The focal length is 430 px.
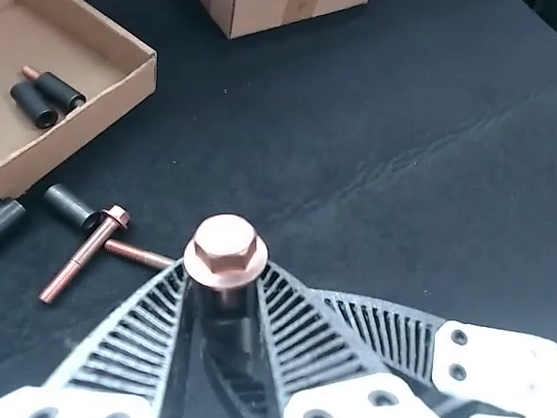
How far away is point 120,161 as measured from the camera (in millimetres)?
276

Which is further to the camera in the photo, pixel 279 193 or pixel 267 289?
pixel 279 193

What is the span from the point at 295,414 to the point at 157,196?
22.0 centimetres

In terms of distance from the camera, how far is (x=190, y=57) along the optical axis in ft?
1.033

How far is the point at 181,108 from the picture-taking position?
0.300m

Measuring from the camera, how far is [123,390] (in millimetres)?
81

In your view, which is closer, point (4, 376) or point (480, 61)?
point (4, 376)

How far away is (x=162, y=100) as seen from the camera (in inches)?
11.73

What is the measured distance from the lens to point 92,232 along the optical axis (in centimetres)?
25.5

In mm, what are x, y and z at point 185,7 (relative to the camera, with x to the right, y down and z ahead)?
(-72, -156, 329)

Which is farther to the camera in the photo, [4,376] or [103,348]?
[4,376]

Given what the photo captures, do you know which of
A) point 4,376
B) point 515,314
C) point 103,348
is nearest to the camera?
point 103,348

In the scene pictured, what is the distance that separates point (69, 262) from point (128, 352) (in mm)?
178

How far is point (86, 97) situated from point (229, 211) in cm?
12.2

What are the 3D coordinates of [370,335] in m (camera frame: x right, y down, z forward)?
(0.023, 0.032, 0.109)

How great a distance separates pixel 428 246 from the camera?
319mm

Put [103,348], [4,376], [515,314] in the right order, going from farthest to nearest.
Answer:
[515,314], [4,376], [103,348]

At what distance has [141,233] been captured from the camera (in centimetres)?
26.3

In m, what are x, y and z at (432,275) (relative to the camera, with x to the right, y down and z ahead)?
(0.110, 0.048, 0.312)

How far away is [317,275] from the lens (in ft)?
0.941

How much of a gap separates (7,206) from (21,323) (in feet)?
0.221

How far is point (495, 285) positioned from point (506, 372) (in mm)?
253

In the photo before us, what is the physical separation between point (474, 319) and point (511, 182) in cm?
12.4
